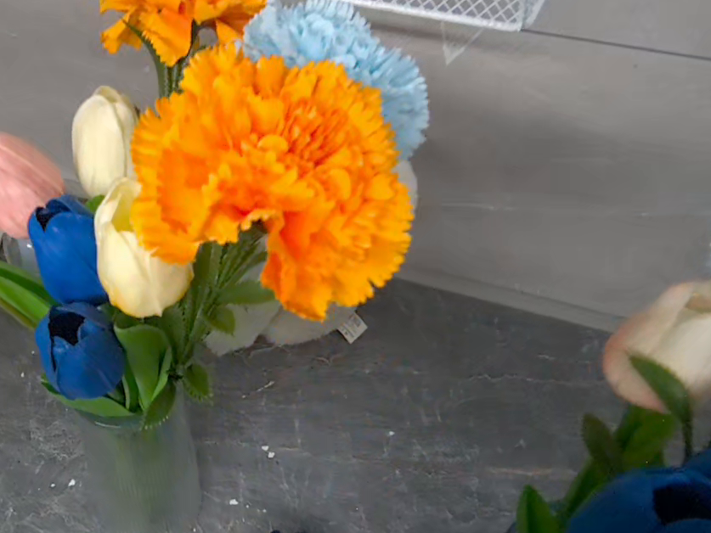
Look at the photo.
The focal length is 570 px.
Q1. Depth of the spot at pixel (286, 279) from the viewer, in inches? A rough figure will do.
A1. 6

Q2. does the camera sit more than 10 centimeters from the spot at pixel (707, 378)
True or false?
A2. true

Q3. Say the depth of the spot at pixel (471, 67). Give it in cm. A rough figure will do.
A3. 51

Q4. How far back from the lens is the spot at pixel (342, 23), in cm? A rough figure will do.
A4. 21

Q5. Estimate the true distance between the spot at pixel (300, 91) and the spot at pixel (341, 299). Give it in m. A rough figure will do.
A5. 0.05

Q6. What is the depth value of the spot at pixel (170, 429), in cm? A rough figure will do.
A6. 30

